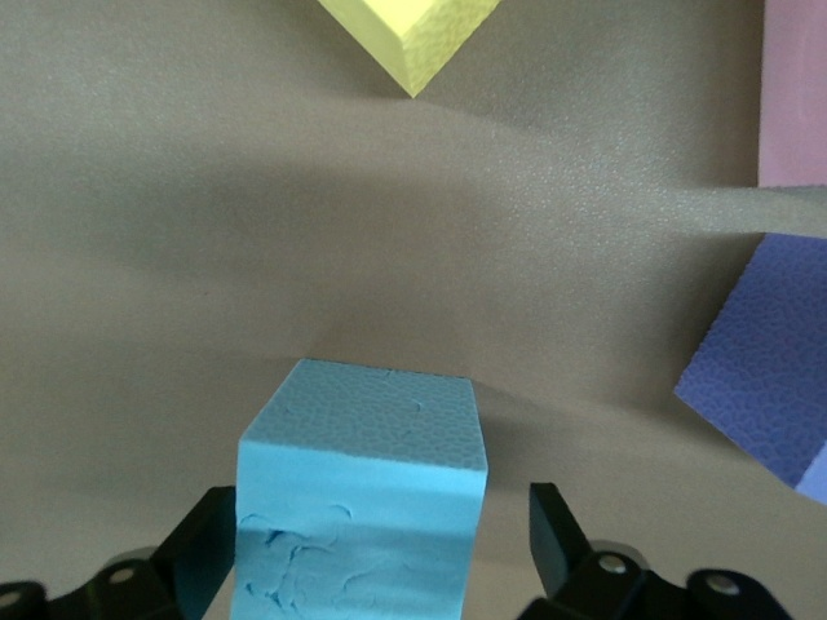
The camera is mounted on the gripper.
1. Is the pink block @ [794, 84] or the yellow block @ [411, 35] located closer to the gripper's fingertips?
The yellow block
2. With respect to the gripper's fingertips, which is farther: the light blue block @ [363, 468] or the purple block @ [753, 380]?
The purple block
